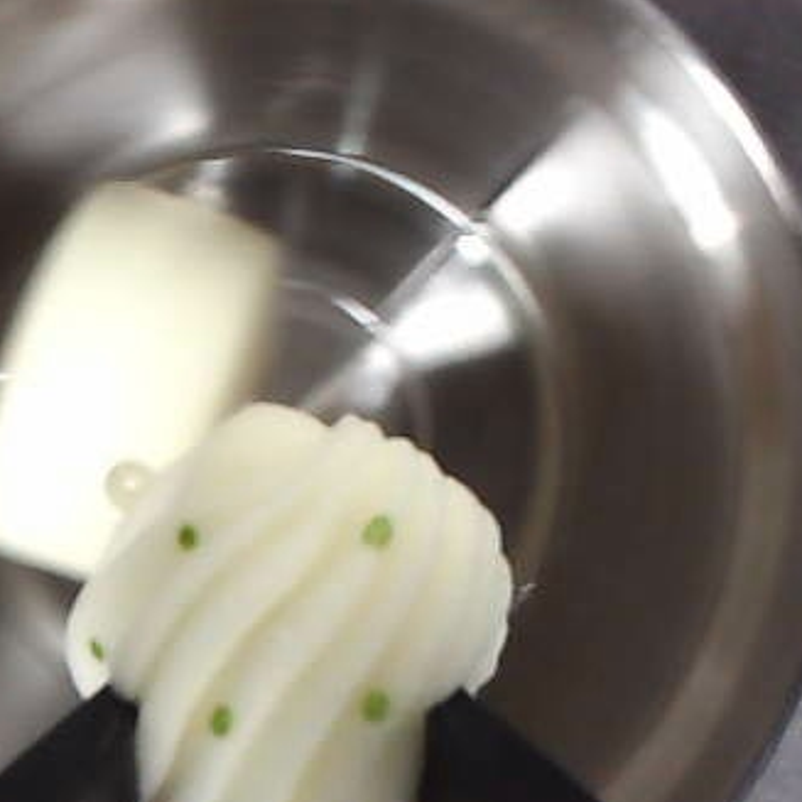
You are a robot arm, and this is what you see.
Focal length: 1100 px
To point the jaws dead-on at the ridged bun at pixel <290, 695>, how much should they move horizontally and vertically in the end effector's frame? Use inches.
0.0 inches right and 0.5 inches up
Where's the smooth bun at pixel <118, 374> relative to the claw, left or right?
[A] left [B] right
[A]
My camera shows the smooth bun at pixel <118, 374>; should I move up or down in this frame to point straight at it?
[A] up [B] down
[A]
